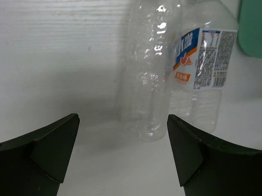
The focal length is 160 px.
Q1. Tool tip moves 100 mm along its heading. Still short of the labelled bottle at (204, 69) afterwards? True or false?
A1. false

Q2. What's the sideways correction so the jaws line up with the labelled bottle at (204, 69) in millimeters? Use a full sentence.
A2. In the left-right direction, the labelled bottle at (204, 69) is displaced from the claw by 95 mm to the right.

